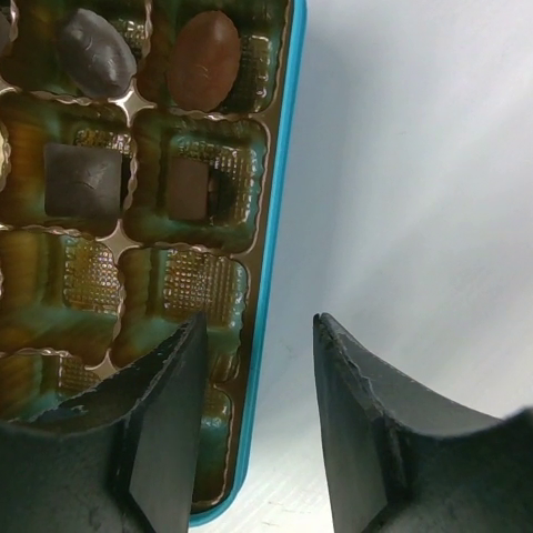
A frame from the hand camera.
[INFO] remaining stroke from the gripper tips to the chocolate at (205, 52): 80 mm
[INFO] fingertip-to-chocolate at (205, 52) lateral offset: left 19 mm
